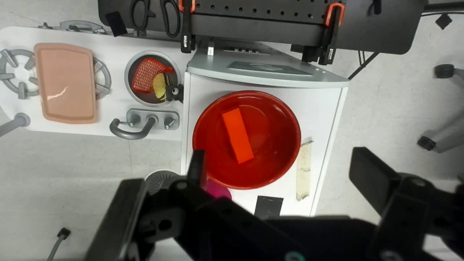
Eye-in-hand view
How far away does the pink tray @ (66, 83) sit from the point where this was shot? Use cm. 74.2
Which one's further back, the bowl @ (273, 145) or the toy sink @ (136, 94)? toy sink
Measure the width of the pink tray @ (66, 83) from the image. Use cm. 15.4
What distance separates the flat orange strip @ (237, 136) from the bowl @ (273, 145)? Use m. 0.060
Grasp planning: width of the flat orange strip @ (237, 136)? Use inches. 1.1
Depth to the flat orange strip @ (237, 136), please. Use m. 0.419
